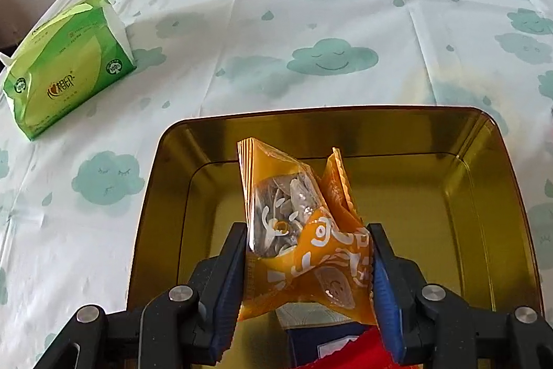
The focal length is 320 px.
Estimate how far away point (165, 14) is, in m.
0.31
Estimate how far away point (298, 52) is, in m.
0.25
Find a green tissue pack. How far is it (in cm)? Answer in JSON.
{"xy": [78, 52], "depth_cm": 21.6}
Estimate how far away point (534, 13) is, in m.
0.28
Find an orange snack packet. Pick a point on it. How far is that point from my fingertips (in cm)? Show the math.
Where the fingertips would meet: at (307, 233), depth ≈ 13.1 cm
Orange snack packet: at (308, 251), depth ≈ 9.6 cm
Ahead = object depth - fingertip depth = 9.6 - 13.1 = -3.5 cm
Right of the fingertips ≈ 0.0 cm
Down from the fingertips ≈ -0.4 cm
Total distance = √(ahead² + right² + down²) = √((-3.5)² + 0.0² + (-0.4)²) = 3.5 cm
